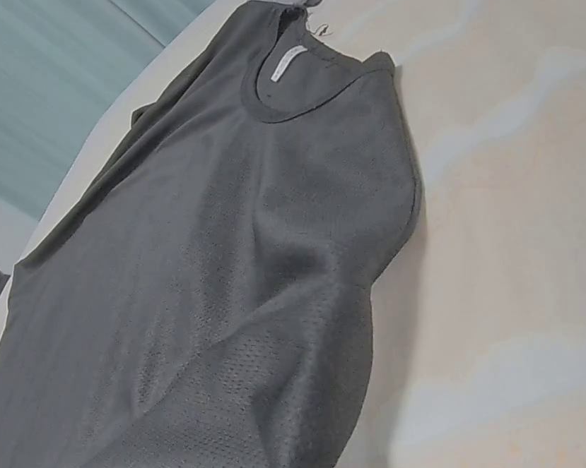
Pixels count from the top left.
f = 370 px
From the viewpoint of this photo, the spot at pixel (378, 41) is 19.2 centimeters away.
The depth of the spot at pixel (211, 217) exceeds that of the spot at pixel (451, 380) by 11.0 centimeters.
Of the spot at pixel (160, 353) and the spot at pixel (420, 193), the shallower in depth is the spot at pixel (420, 193).
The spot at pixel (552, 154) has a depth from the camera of 9.0 centimeters.
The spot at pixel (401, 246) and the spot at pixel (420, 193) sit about 2.1 centimeters from each other.
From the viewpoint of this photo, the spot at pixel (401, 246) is 10.3 centimeters away.
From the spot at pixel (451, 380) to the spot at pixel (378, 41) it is 18.3 centimeters.
